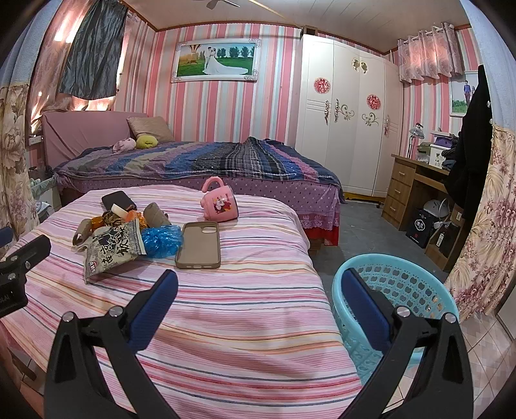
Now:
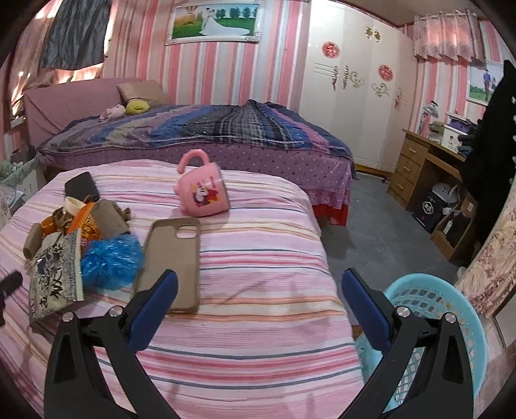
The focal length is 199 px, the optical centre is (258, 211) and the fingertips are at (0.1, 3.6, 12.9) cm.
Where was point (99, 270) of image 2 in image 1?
[152, 244]
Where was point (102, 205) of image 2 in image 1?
[152, 206]
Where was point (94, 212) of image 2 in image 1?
[146, 210]
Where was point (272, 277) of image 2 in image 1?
[267, 250]
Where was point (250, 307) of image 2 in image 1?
[253, 265]
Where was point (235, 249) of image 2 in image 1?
[242, 237]
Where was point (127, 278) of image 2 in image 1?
[172, 251]
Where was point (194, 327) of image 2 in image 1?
[217, 276]
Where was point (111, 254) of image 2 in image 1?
[162, 234]
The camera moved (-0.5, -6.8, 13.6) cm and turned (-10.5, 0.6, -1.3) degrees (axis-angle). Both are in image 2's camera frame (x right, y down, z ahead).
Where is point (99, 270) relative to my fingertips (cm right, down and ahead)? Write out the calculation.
Same point in image 1: (152, 244)
Lens distortion: too large to triangulate
Depth by eye ≈ 15.3 cm
Right of the camera ≈ -16.8 cm
Down from the camera ≈ 6.2 cm
From the fingertips = (right, down, depth) - fingertips = (-16.8, 6.2, 15.3) - (0.1, 3.6, 12.9) = (-16.9, 2.6, 2.4) cm
Between the fingers? no
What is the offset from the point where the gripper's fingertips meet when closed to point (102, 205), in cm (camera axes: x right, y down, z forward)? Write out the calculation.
Same point in image 1: (152, 206)
Lens distortion: too large to triangulate
Depth by eye ≈ 19.1 cm
Right of the camera ≈ -19.5 cm
Down from the camera ≈ -0.7 cm
From the fingertips = (right, down, depth) - fingertips = (-19.5, -0.7, 19.1) - (0.1, 3.6, 12.9) = (-19.6, -4.3, 6.2) cm
Between the fingers? no
